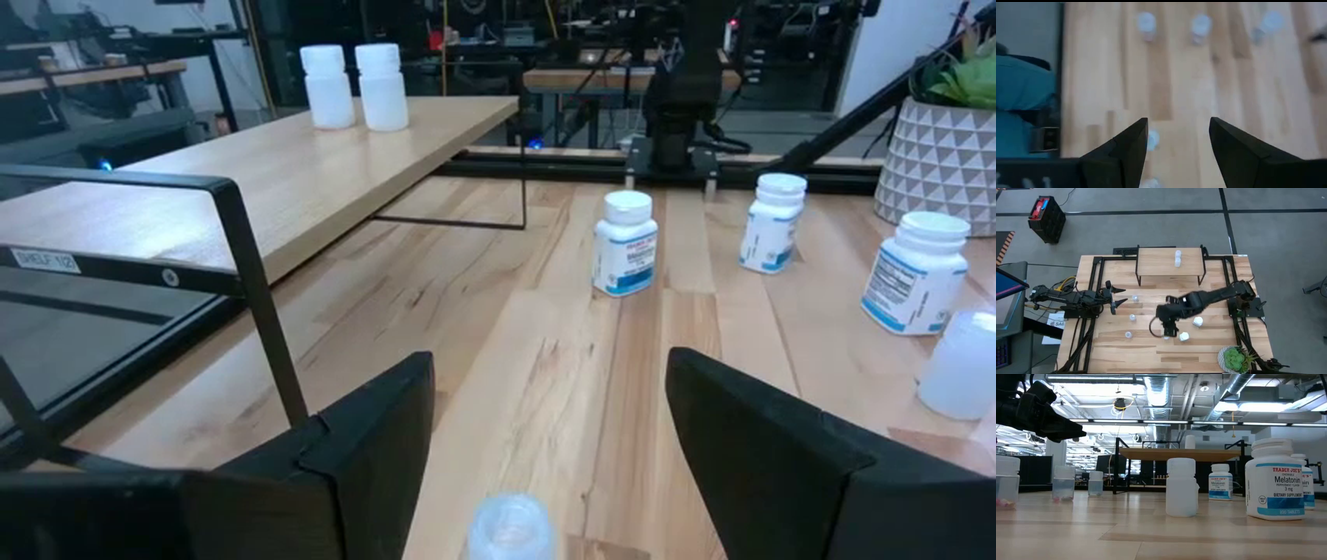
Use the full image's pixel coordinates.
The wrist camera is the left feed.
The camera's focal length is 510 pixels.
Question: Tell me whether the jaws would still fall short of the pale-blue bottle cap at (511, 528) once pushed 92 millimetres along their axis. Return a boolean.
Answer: false

